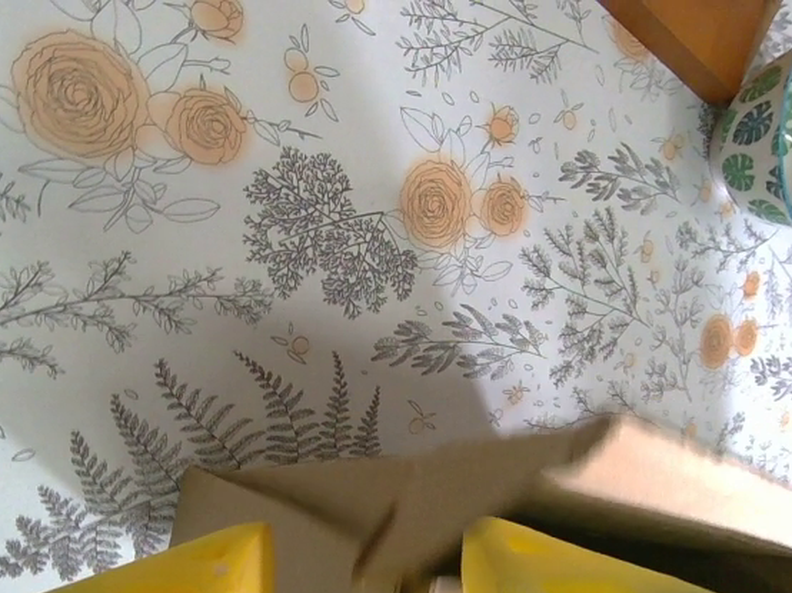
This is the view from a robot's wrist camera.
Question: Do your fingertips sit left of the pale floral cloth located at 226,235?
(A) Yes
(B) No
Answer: (B) No

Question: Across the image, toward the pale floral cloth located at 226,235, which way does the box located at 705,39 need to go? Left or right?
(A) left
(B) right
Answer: (A) left

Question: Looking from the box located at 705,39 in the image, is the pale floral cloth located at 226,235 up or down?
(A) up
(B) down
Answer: (B) down

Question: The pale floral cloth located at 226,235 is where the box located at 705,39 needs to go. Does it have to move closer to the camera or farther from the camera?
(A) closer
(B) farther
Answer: (A) closer

